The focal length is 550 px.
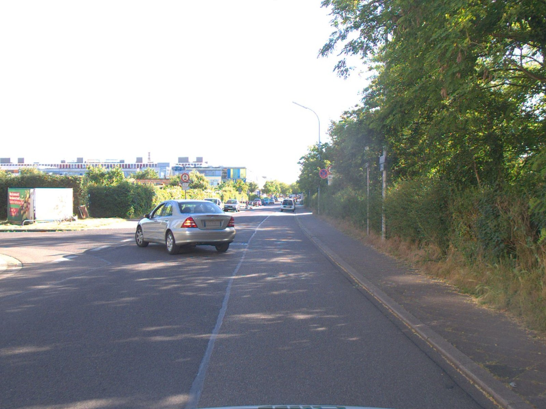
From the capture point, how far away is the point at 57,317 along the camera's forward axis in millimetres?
6909

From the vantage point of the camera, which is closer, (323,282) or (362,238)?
(323,282)

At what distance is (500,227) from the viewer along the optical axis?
8.89m

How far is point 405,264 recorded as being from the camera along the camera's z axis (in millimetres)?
11683

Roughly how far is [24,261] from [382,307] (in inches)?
369

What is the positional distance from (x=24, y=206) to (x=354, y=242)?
20.9 m

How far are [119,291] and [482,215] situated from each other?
20.7 ft

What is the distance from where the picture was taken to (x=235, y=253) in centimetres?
1447

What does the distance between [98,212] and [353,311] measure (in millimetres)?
32119

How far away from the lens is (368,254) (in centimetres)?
1381

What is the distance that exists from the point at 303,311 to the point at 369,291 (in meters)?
2.06

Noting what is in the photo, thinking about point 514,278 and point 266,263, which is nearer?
point 514,278

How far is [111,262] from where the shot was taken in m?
12.7

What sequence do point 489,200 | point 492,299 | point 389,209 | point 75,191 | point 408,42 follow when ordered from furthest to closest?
point 75,191 > point 389,209 > point 489,200 > point 492,299 > point 408,42

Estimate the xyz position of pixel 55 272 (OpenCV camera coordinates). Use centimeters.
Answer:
(-435, 130, 1105)

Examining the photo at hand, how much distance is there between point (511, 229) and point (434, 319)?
9.11 feet

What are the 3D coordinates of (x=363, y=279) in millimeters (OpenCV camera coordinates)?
(1671, 1328, 10164)

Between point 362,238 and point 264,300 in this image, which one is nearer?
point 264,300

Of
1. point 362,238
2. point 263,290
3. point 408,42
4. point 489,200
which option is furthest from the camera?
point 362,238

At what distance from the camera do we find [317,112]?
45.6 metres

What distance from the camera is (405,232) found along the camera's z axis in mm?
14547

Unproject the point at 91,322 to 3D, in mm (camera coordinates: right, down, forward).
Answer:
(-2206, 1364, 6703)

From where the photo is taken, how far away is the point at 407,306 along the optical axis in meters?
7.49
